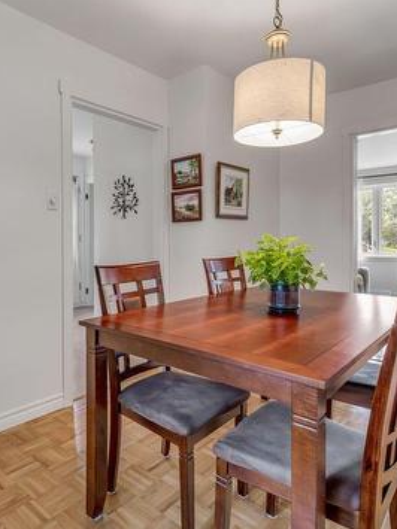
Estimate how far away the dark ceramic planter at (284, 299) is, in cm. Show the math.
Endpoints: (284, 283), (284, 315)
Actual span ≈ 13.0 cm
Apparent span = 315 - 283 = 32 px
Focal length ≈ 380 px
Distance = focal length × actual span / apparent span = 380 × 13.0 / 32 = 154.4 cm
